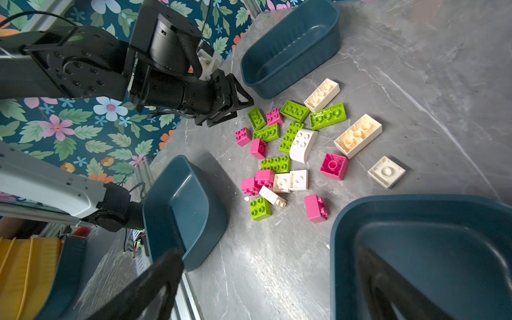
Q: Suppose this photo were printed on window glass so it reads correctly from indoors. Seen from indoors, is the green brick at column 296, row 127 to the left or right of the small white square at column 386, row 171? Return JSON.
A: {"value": "left"}
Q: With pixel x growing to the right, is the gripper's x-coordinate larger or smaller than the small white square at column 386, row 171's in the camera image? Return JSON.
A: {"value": "smaller"}
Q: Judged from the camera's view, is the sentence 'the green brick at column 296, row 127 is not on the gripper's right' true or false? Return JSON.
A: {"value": "false"}
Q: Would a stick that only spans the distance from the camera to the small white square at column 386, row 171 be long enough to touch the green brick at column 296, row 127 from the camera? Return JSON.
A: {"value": "no"}
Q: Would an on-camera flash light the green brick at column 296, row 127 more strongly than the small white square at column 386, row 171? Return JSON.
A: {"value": "no"}
